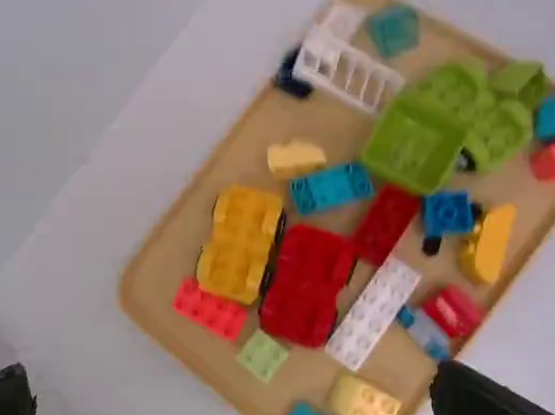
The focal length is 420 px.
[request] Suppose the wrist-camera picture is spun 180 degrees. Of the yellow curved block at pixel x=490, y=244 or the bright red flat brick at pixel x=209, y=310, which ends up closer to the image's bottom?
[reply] The yellow curved block
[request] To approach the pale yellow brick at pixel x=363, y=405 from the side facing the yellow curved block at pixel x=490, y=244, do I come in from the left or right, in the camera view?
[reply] Right
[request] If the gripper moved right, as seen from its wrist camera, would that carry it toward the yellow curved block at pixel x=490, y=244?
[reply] Yes
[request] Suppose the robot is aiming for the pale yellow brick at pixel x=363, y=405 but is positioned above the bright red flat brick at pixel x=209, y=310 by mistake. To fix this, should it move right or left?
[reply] Right
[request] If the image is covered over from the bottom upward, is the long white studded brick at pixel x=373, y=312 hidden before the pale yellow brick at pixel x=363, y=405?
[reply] No
